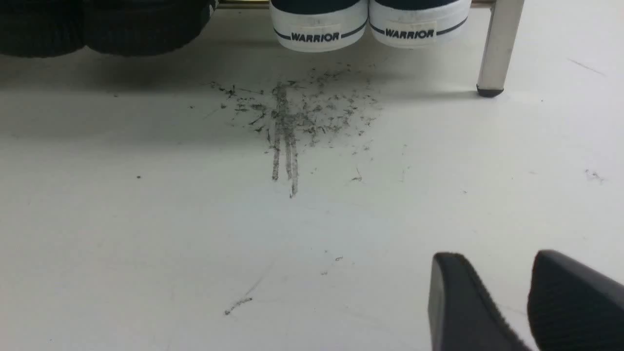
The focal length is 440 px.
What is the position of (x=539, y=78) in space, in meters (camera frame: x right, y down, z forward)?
(0.202, -0.090, 0.395)

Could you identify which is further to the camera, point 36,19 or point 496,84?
point 496,84

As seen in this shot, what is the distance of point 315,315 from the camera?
0.241 meters

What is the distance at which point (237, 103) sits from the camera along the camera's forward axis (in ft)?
1.299

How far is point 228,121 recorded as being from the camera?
37.7 centimetres

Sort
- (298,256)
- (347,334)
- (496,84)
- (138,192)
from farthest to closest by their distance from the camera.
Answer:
1. (496,84)
2. (138,192)
3. (298,256)
4. (347,334)

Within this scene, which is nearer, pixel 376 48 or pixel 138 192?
pixel 138 192

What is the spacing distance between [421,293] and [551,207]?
0.111 m

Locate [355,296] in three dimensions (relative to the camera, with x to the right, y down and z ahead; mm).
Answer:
(24, 65, 248)

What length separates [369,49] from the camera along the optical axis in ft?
1.481

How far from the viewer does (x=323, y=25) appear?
313mm

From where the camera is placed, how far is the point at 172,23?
319 millimetres

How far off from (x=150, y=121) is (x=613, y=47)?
0.441 meters

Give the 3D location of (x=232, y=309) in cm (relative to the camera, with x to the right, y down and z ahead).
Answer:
(-4.5, 7.2, 24.6)

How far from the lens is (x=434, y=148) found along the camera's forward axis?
0.336 m

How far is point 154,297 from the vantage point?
0.255 metres

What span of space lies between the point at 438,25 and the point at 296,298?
7.73 inches

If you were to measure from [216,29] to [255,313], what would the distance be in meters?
0.369

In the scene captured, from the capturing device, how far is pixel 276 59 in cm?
44.8

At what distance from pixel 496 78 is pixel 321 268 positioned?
0.754ft

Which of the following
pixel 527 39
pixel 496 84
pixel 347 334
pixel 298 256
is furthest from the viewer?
pixel 527 39

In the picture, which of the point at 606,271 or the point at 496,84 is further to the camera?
the point at 496,84
